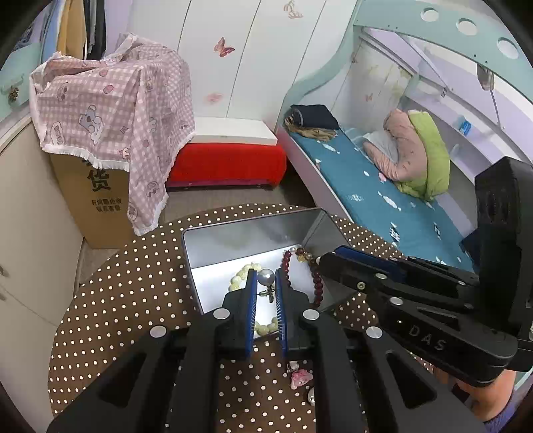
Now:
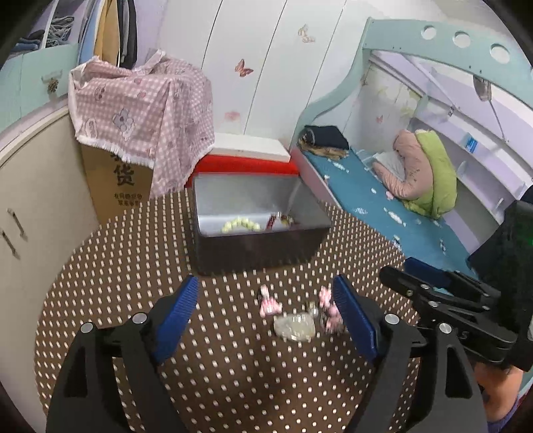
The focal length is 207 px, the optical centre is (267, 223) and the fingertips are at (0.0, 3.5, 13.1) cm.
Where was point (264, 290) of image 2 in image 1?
[293, 364]
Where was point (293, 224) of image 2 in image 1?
[312, 261]
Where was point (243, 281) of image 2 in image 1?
[267, 354]
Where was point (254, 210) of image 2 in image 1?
[263, 245]
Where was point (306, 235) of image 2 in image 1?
[341, 296]
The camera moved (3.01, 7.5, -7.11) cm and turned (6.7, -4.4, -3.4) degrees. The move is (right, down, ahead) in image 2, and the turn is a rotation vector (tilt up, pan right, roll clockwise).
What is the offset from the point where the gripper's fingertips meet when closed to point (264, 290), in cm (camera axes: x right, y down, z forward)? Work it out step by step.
Same point in image 1: (293, 364)
Lens distortion: too large to triangulate
Depth ≈ 20.7 cm
Right of the camera ≈ -0.4 cm
Down from the camera ≈ 7.0 cm
Offset = (right, down, depth) - fingertips = (-0.4, 7.0, 20.7) - (0.0, 3.5, 13.1) = (-0.4, 3.5, 7.6) cm
Would the fingertips close on that exact spot? no
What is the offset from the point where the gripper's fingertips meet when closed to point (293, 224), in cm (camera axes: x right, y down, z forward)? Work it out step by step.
Same point in image 1: (312, 261)
Lens distortion: small
With the camera's turn undone = (312, 261) rotated by (-6.7, 4.4, 3.4) degrees = (327, 291)
Parallax in y = 291 - 224 = 67 px
Pixels from centre = 291 - 223 = 68 px
Depth = (focal length · move down - pixels from centre · move ahead) / parallax = (207 · 7.5 - 68 · (-7.11)) / 67 = (1552.5 - (-483.48)) / 67 = 2035.98 / 67 = 30.4 cm
Right of the camera = (x - centre x) · depth / focal length = (293 - 267) · 30.4 / 207 = 3.8 cm
Down from the camera = (y - centre y) · depth / focal length = (224 - 223) · 30.4 / 207 = 0.1 cm
Offset = (right, down, depth) - fingertips = (3.8, 0.1, 30.4) - (0.0, 3.5, 13.1) = (3.8, -3.4, 17.3) cm
Would the fingertips close on that exact spot? no
